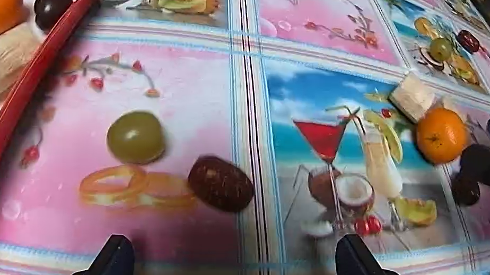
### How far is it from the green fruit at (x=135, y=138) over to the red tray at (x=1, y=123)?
2.4 inches

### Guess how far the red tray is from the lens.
4.4 inches

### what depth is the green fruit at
5.4 inches

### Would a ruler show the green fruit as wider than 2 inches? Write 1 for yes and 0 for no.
0

